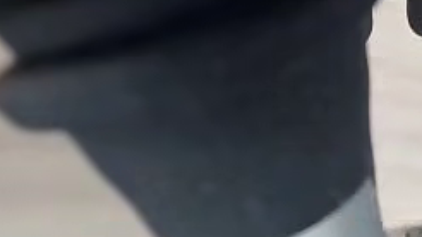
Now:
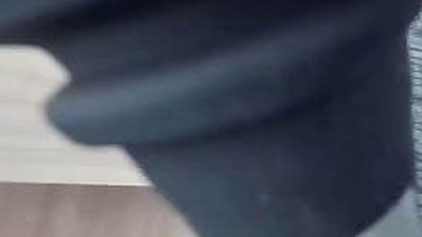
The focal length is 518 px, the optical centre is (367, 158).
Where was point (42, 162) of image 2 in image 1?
hidden
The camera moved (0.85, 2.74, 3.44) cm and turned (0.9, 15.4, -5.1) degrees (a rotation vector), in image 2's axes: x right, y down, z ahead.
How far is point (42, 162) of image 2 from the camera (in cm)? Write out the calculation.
In image 1: hidden, so can't triangulate
Estimated depth ~ 33.9 cm
